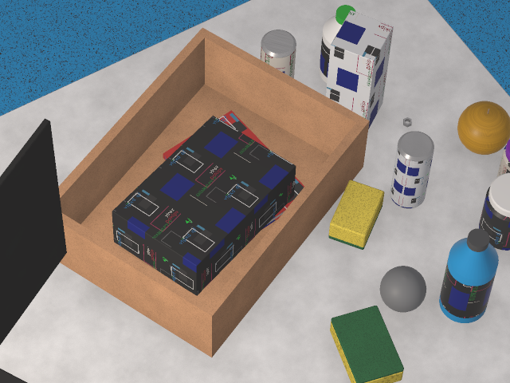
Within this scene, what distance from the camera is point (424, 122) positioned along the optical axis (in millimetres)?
2734

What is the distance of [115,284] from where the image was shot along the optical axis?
251.6cm

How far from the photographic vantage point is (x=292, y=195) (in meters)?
2.610

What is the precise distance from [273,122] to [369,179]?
0.176 meters

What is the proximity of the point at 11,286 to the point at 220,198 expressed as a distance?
14.62 inches

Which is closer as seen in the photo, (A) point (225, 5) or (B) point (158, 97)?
(B) point (158, 97)

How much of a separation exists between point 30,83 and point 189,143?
1369 millimetres

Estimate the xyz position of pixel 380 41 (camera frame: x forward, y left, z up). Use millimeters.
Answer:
(2574, -183, 218)

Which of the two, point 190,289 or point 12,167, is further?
point 190,289

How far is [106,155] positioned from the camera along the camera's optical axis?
8.415 ft

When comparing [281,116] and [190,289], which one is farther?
[281,116]

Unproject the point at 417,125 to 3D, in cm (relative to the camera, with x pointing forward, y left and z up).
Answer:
(273.0, -25.1, 10.2)

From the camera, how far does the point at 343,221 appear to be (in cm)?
258.3

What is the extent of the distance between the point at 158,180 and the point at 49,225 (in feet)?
0.859

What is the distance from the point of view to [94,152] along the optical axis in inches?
100.11

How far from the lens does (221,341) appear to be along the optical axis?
2.500 meters

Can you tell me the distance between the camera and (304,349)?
98.86 inches
